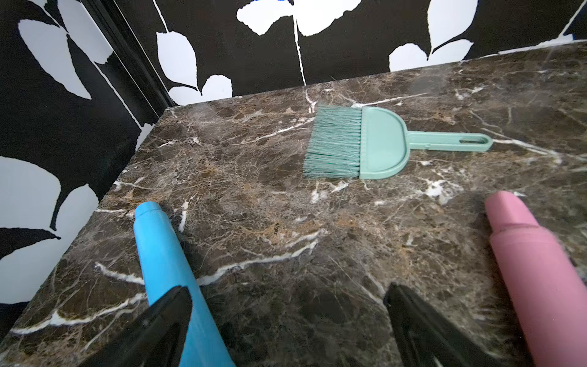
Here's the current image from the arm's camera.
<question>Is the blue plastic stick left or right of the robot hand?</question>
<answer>I'd say left.</answer>
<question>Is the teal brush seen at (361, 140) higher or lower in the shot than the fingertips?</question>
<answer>The teal brush seen at (361, 140) is higher in the shot.</answer>
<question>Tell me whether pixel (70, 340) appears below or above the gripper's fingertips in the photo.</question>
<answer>Pixel (70, 340) appears below the gripper's fingertips in the photo.</answer>
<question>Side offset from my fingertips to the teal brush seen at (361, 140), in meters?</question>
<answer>Approximately 0.09 m right.</answer>
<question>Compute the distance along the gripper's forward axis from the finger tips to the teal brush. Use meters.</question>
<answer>It's 0.18 m.</answer>
